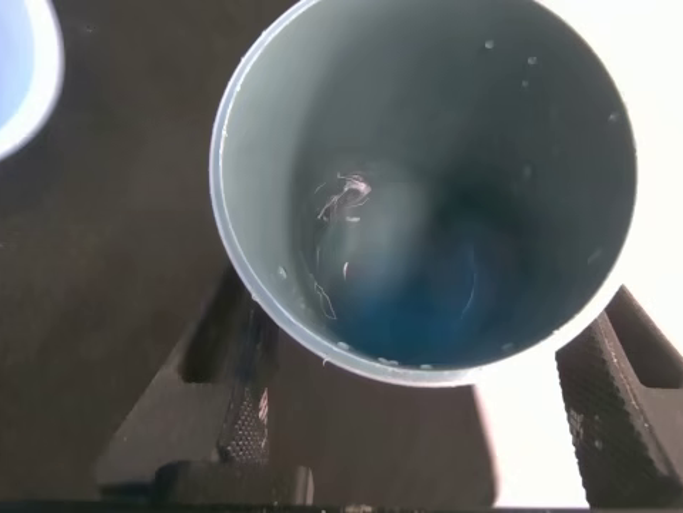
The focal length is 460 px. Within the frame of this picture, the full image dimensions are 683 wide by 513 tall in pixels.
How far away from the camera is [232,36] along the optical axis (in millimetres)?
298

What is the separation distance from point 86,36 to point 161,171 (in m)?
0.072

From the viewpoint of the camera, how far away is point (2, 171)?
21.7 cm

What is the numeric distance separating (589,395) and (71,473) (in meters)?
0.257

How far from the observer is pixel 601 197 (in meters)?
0.084

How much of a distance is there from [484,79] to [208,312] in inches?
3.06

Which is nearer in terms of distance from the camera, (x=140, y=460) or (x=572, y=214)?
(x=140, y=460)

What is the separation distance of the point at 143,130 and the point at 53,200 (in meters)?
0.059

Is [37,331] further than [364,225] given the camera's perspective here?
Yes

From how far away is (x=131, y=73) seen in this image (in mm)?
254

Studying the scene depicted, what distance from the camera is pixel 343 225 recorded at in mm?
149

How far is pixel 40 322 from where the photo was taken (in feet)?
0.751

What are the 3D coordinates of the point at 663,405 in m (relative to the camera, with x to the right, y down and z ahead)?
(0.053, 0.024, 0.070)

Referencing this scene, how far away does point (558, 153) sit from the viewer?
0.319ft

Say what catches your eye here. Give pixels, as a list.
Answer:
- little water (417,291)
- teal-green cup (424,185)

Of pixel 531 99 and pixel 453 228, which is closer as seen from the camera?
pixel 531 99

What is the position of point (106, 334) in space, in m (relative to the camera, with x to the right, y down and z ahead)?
(-0.122, 0.041, 0.250)

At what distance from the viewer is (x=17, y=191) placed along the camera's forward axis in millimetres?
221
